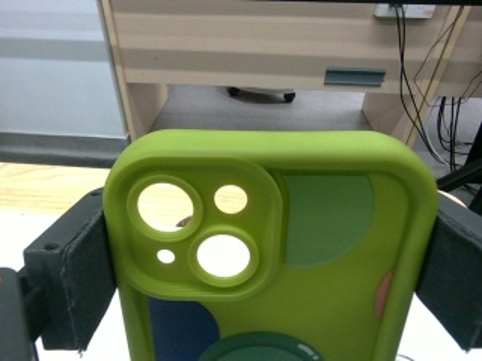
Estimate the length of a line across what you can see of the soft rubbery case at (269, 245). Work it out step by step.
Physical span ≈ 7.5 cm
Endpoints: (112, 245), (425, 245)
Apparent span = 425 - 112 = 313 px
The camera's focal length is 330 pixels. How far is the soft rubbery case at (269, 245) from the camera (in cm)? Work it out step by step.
Distance from the camera = focal length * physical span / apparent span = 330 * 7.5 / 313 = 7.9 cm
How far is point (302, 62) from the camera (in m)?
1.198
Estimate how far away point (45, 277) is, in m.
0.062
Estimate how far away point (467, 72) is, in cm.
114.0
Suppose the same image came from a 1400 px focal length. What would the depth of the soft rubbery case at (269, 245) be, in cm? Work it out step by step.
Distance from the camera = focal length * physical span / apparent span = 1400 * 7.5 / 313 = 33.5 cm
